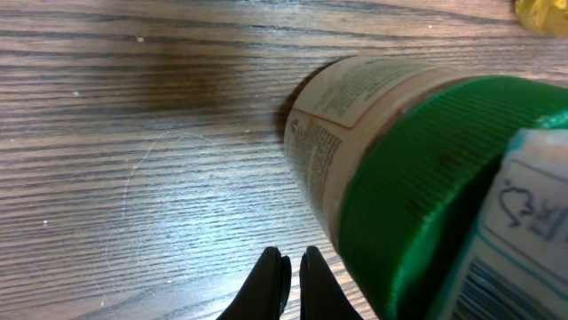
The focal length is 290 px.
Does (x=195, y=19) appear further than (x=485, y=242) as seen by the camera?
Yes

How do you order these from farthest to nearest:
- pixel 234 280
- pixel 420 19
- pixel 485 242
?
pixel 234 280 > pixel 420 19 > pixel 485 242

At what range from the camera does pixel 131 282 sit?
139 millimetres

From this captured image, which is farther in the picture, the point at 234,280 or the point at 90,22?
the point at 234,280

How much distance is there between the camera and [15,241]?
11.7cm

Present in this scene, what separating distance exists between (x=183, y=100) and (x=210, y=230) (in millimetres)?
62

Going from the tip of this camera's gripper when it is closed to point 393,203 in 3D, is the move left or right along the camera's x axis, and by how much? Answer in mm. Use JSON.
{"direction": "right", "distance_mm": 23}

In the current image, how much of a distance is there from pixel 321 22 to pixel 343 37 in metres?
0.011

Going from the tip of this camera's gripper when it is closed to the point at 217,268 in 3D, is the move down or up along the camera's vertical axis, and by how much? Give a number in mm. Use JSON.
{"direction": "down", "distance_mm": 22}

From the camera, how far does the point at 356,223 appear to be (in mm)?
68

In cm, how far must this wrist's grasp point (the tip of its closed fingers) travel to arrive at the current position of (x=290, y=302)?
8.9

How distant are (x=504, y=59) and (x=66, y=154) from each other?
0.638 ft

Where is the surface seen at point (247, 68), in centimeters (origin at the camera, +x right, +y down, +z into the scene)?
(-1.4, -3.5, 11.1)

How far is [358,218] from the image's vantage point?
0.221ft

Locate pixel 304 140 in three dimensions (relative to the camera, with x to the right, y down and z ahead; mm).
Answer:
(7, -7, 102)

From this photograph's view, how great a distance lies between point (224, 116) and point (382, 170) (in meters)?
0.072

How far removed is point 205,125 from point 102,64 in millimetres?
40

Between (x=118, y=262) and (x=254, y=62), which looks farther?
(x=118, y=262)

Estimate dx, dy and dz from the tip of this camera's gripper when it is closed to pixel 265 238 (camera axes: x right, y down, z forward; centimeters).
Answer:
(-0.9, 0.6, 5.1)

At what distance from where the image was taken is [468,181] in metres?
0.051

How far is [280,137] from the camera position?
12.5 cm

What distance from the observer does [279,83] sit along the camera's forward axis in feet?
0.380

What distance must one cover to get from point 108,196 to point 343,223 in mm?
99

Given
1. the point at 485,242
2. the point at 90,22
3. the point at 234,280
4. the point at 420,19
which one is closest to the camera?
the point at 485,242

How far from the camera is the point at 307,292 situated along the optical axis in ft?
0.226

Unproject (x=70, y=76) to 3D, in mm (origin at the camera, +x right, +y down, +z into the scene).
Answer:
(-74, -29, 98)

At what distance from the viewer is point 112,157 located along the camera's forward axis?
4.43 inches
